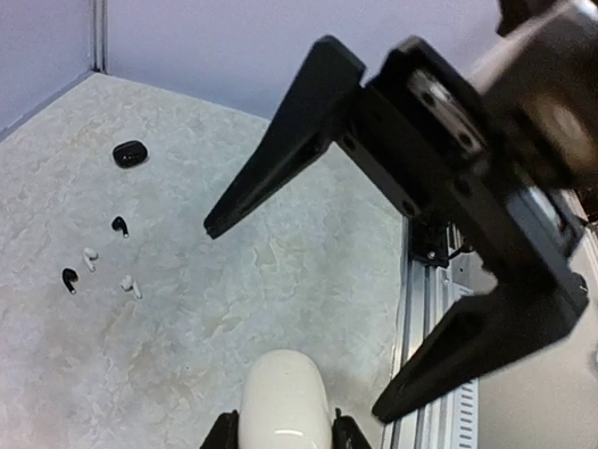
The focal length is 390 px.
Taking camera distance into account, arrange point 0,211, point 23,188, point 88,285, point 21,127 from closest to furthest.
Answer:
point 88,285 → point 0,211 → point 23,188 → point 21,127

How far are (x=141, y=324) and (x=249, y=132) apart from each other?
420 mm

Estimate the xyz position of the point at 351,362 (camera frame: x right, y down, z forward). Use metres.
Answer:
(0.062, 0.160, 0.430)

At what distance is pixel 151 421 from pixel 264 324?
0.170 m

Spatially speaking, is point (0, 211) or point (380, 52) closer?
point (0, 211)

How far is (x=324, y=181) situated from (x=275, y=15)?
1.107ft

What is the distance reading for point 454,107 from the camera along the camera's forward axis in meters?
0.126

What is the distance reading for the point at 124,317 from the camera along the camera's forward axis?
39.5 cm

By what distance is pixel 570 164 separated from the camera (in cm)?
7.0

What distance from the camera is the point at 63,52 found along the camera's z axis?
657 mm

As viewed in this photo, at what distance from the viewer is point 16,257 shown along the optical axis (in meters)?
0.400

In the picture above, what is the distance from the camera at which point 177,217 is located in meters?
0.515

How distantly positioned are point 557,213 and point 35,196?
0.594m

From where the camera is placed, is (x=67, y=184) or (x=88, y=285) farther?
(x=67, y=184)

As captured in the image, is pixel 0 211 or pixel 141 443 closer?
pixel 141 443

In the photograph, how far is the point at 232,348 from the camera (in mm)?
406

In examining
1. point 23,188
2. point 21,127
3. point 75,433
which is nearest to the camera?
point 75,433

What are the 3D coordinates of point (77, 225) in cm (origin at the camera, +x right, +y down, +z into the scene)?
(-29.6, 0.0, 46.1)

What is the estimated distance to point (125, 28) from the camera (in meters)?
0.732

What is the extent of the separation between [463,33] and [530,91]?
676mm

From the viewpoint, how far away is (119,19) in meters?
0.718

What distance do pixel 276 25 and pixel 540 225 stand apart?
69.2 centimetres

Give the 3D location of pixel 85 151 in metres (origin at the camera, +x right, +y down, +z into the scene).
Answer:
(-0.347, -0.121, 0.560)
